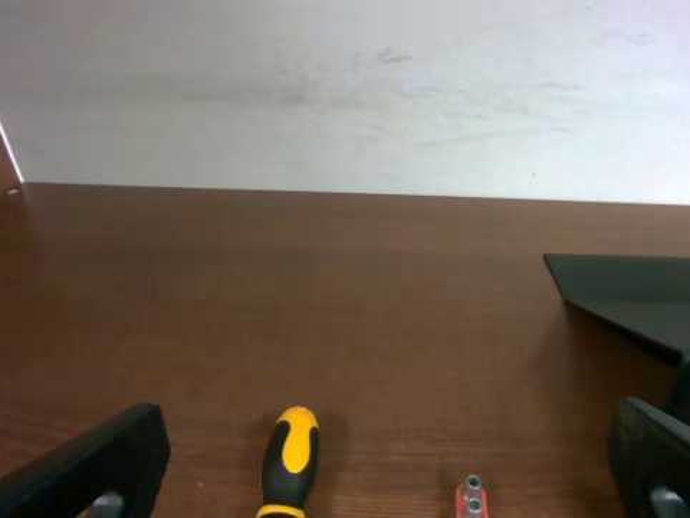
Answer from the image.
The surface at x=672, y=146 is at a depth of 21.3 in.
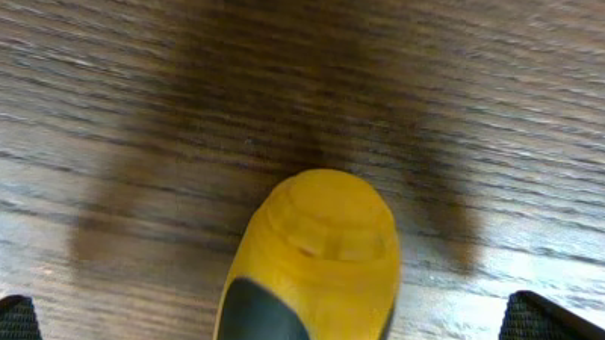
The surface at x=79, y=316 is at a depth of 4.3 in.
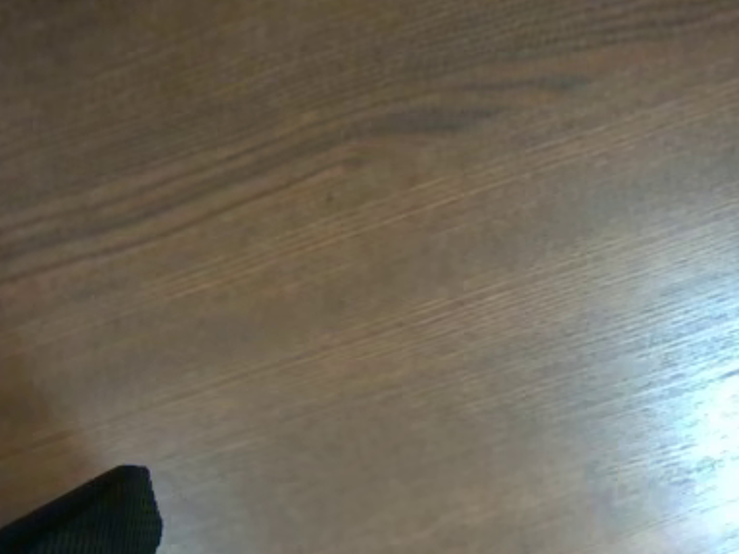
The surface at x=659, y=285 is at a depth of 10.6 in.
